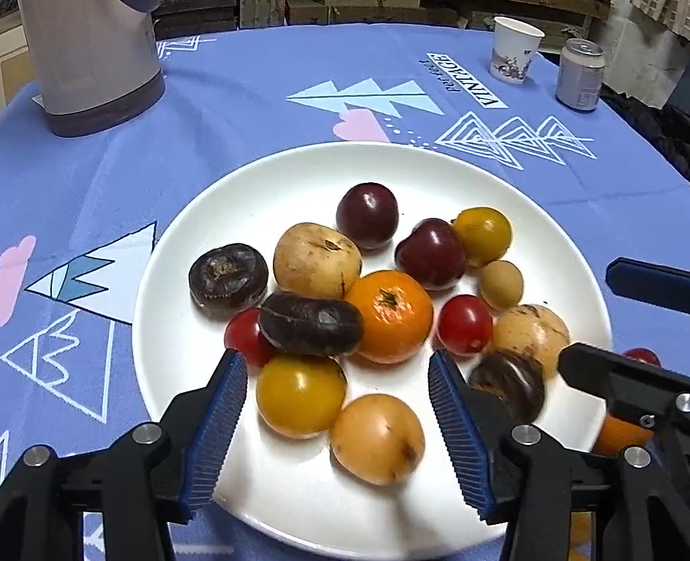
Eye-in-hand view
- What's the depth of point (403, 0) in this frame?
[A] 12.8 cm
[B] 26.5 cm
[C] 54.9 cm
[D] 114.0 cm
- [D]
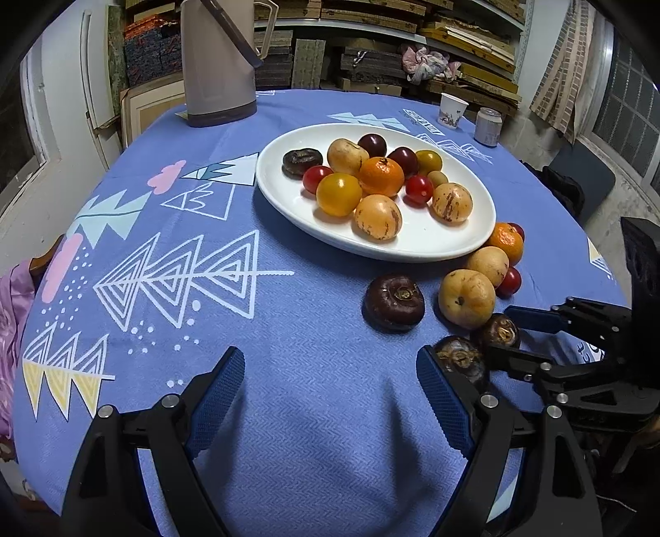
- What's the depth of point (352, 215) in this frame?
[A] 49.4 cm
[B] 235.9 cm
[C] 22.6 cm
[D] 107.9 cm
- [C]
